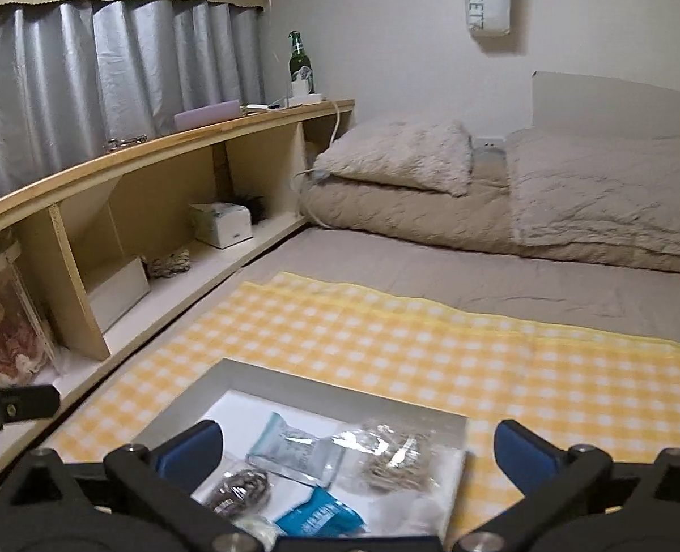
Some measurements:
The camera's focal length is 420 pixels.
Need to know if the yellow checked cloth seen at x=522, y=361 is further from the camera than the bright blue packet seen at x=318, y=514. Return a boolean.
True
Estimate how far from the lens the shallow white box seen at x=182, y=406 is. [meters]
Around 0.452 meters
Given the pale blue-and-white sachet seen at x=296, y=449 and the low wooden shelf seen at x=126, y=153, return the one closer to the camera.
The pale blue-and-white sachet
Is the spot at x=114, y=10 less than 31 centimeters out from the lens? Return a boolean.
False
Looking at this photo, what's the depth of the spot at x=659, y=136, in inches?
Around 36.0 inches
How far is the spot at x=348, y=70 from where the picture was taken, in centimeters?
Around 124.9 centimeters
